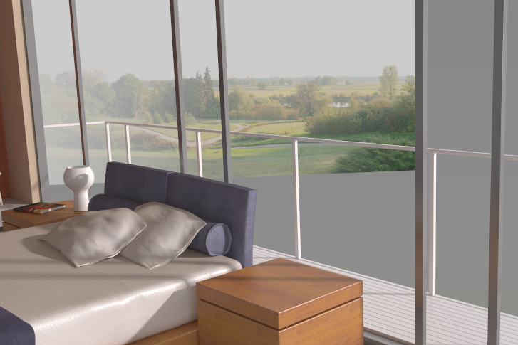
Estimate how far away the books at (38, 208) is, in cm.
496.0
